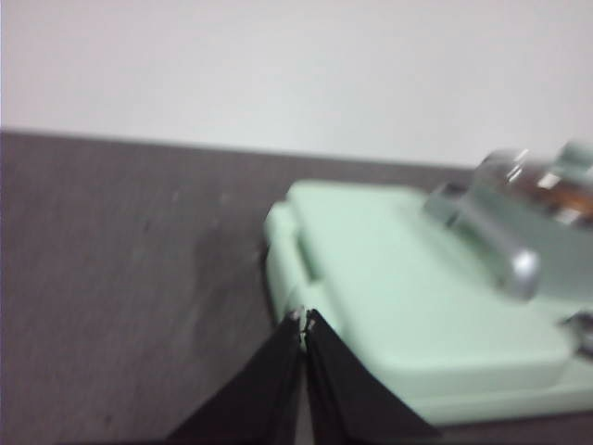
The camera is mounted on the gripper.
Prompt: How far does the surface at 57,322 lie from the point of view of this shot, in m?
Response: 0.339

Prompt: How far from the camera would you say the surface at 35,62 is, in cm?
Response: 59.9

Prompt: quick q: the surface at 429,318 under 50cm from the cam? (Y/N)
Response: Y

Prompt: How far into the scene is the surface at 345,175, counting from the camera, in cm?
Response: 71.2

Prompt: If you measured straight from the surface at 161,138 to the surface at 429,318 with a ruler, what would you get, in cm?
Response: 56.2

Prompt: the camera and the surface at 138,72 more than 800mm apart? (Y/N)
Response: N

